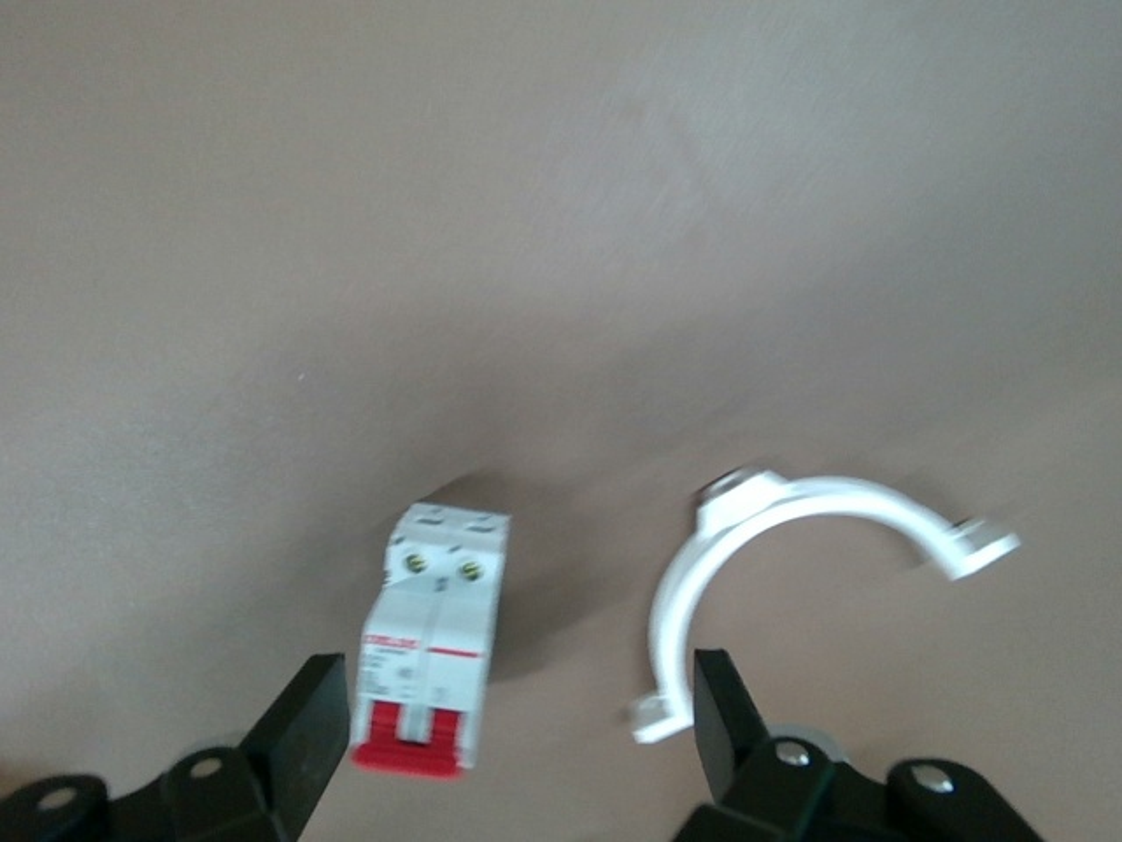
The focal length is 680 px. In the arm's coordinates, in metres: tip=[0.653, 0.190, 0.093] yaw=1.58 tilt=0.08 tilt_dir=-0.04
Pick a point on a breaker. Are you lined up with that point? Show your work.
Breaker: pixel (430, 623)
Where the gripper would land: (534, 536)
Error right in the picture ≈ -0.028 m
Error up in the picture ≈ -0.006 m
Picture right, in the arm's axes = (cos(yaw), sin(yaw)) = (cos(1.58), sin(1.58)) = (-0.009, 1.000)
Picture up, in the arm's axes = (-sin(yaw), cos(yaw)) = (-1.000, -0.009)
Move = error right × picture right + error up × picture up = -0.028 × (-0.009, 1.000) + (-0.006) × (-1.000, -0.009) = (0.006, -0.028) m
Target = tip + move = (0.653, 0.190) + (0.006, -0.028) = (0.659, 0.162) m
Length of the move = √(0.006² + (-0.028)²) = 0.029 m
Lined up (within 0.02 m)? 0.029 ≥ 0.02, so no
